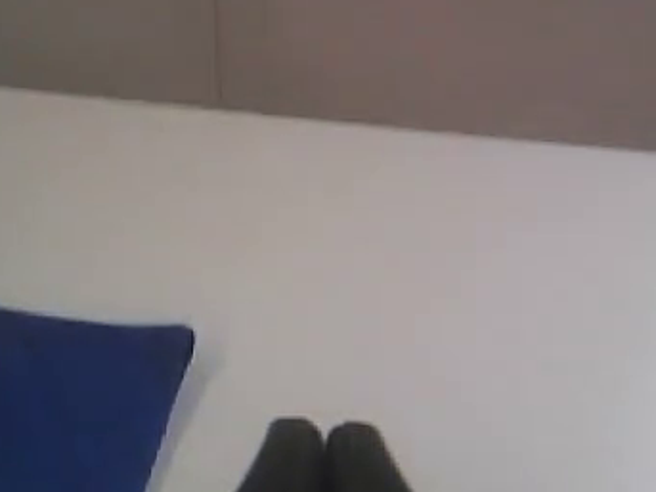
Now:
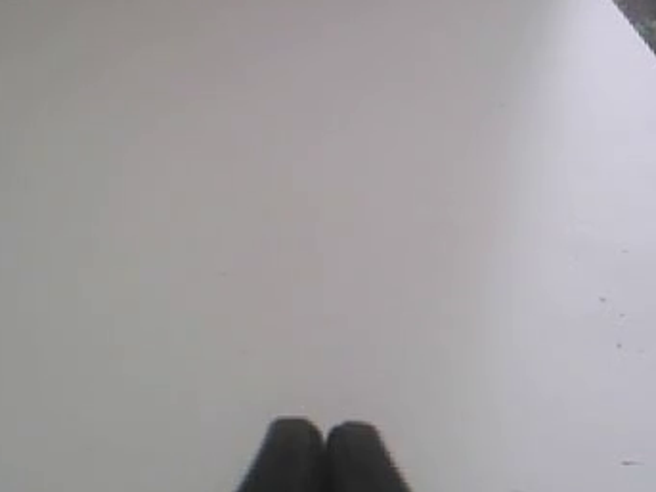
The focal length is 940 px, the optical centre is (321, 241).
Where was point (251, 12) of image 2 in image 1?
[467, 223]
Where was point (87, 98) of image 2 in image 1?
[327, 317]
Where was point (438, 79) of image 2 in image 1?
[632, 320]
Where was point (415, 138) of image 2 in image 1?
[606, 391]
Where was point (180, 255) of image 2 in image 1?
out of view
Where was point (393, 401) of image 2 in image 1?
out of view
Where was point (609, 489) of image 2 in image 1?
out of view
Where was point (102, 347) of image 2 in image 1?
out of view
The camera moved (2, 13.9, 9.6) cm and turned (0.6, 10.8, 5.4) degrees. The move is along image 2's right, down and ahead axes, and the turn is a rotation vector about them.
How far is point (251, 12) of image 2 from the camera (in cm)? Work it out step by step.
In image 1: (467, 223)
Lens distortion: small
Without the rotation = (467, 223) rotated by (-0.6, -10.8, -5.4) degrees = (287, 228)
Parallax in y = 228 - 12 = 216 px
Pixels from centre = 228 - 241 = -13 px
Depth = (focal length × move down - pixels from centre × move ahead) / parallax = (940 × 13.9 - (-13) × 9.6) / 216 = (13066 - (-124.8)) / 216 = 13190.8 / 216 = 61.1 cm
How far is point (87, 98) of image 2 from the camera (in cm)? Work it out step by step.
In image 1: (327, 317)
Lens distortion: small
Without the rotation = (327, 317) rotated by (-0.6, -10.8, -5.4) degrees = (156, 336)
Parallax in y = 336 - 98 = 238 px
Pixels from centre = 336 - 241 = 95 px
Depth = (focal length × move down - pixels from centre × move ahead) / parallax = (940 × 13.9 - 95 × 9.6) / 238 = (13066 - 912) / 238 = 12154 / 238 = 51.1 cm
